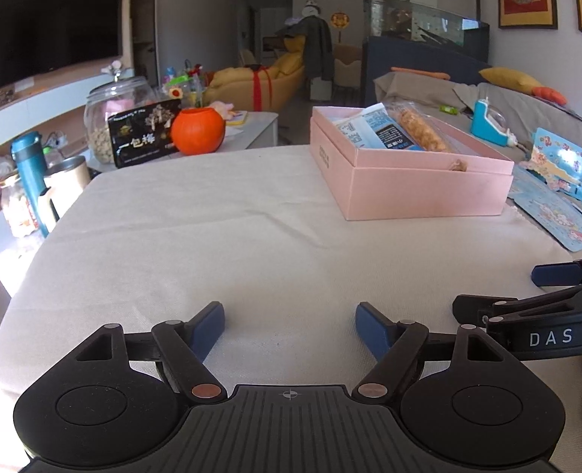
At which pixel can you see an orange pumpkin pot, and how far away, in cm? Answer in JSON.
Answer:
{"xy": [198, 130], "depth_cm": 68.2}

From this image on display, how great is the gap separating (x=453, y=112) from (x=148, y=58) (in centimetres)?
271.7

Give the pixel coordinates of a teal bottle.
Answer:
(28,169)

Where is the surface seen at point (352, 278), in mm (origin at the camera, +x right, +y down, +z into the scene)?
(42, 29, 189)

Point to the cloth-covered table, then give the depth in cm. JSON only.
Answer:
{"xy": [213, 237], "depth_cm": 22.8}

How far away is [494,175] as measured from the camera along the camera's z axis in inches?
9.23

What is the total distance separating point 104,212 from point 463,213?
39.2 cm

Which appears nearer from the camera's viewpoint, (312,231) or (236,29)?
(312,231)

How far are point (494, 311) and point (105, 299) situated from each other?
244 millimetres

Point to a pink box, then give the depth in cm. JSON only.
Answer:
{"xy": [424, 188], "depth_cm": 23.7}

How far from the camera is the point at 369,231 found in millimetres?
237

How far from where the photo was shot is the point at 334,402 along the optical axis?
0.06 m

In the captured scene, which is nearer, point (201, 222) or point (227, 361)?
point (227, 361)

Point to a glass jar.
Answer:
(114,109)

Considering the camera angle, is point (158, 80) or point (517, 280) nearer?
point (517, 280)

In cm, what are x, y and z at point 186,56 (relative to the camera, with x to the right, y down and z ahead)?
(-138.9, -241.3, 303.4)

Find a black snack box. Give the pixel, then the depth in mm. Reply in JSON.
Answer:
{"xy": [147, 133], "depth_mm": 714}

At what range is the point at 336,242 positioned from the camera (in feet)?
0.73

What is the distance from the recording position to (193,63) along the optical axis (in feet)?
10.72

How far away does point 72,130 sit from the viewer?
5.296ft

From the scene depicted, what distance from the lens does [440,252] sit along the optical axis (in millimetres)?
213

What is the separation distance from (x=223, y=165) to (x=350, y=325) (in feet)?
0.92

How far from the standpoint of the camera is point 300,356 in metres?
0.14
